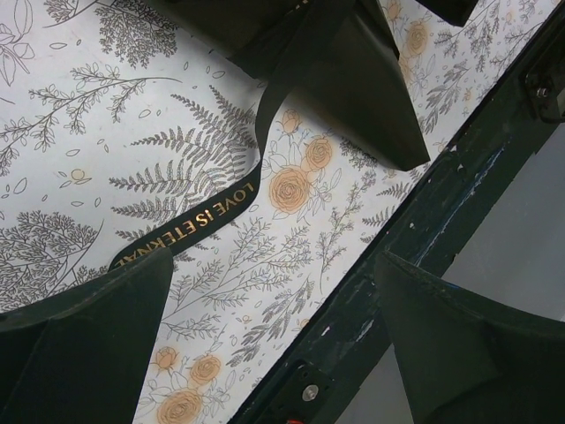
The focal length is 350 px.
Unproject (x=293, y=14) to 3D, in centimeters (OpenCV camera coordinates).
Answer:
(1.0, -11.3, 19.4)

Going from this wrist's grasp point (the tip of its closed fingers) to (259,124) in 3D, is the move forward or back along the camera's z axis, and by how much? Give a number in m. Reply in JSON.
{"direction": "forward", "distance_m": 0.105}

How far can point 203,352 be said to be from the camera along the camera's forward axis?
0.299 meters

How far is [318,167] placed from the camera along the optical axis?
0.305 meters

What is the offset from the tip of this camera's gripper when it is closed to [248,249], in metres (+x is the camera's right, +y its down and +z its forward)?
(-0.022, 0.011, 0.145)

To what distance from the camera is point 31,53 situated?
197mm

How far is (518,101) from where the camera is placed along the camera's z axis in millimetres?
416

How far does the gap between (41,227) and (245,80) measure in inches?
6.76

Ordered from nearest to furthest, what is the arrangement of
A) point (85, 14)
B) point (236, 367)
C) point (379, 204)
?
point (85, 14), point (236, 367), point (379, 204)

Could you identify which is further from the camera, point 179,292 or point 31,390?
point 179,292

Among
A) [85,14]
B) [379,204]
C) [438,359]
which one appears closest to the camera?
[438,359]

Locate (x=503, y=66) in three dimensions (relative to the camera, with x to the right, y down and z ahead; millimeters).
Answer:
(257, -167, 385)

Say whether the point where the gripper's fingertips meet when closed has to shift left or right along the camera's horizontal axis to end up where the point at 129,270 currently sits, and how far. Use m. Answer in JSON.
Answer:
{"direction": "left", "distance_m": 0.046}

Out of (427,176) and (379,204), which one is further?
(427,176)

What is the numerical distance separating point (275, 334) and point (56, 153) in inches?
9.29

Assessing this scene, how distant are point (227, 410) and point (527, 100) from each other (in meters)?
0.494

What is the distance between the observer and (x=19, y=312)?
0.263 feet

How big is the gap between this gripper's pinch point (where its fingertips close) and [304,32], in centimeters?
13.5

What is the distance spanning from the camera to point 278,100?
0.239m

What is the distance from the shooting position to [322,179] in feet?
1.020

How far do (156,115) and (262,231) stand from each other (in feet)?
0.406

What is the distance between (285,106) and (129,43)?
11.9 cm

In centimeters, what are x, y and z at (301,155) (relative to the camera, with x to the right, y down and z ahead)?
(2.2, -5.1, 29.5)

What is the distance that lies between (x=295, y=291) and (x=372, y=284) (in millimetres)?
102

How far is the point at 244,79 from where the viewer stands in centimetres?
25.7

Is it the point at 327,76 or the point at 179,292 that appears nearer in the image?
the point at 327,76

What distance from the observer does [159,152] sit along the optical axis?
242 millimetres
